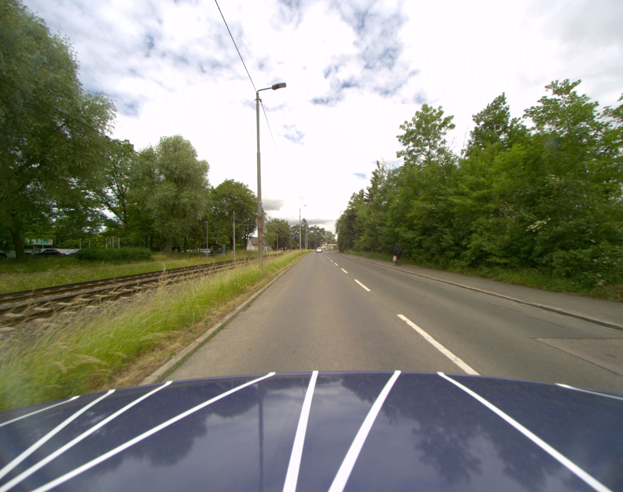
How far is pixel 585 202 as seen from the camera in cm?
712

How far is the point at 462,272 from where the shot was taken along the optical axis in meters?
12.1

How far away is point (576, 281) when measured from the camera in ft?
23.4

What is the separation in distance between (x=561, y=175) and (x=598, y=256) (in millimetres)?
2924

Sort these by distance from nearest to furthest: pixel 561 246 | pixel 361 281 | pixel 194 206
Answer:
pixel 561 246, pixel 361 281, pixel 194 206

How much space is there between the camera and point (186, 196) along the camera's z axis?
1346 inches

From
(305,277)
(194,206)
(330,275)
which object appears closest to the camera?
(305,277)

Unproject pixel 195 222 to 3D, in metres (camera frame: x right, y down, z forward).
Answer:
(-17.25, -3.52, 36.70)

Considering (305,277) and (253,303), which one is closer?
(253,303)

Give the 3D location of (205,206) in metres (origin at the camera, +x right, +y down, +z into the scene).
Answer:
(-17.47, -6.51, 40.67)

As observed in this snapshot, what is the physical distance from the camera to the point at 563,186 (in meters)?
7.24

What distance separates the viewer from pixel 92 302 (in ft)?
29.7

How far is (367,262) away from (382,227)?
5.07 meters

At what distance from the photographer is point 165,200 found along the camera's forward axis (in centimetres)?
3266

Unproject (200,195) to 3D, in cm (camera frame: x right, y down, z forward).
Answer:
(-1581, -717, 3494)

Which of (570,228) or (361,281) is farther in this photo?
(361,281)

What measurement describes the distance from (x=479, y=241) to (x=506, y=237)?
3.19 feet

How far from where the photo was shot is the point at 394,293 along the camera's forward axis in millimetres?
8563

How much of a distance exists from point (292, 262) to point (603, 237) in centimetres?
1922

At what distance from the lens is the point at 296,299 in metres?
7.90

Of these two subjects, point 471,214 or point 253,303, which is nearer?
point 253,303

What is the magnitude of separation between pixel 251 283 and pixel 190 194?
3067 cm

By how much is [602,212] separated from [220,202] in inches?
1969
